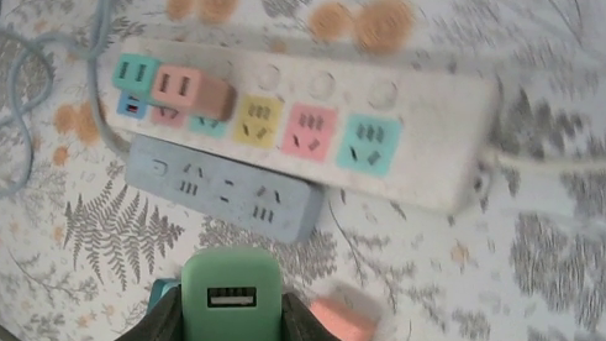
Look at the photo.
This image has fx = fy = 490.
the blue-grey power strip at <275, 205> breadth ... 4.3 centimeters
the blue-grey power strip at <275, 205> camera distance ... 33.6 centimeters
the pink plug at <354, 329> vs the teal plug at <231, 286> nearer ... The teal plug
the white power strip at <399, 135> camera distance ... 28.8 centimeters
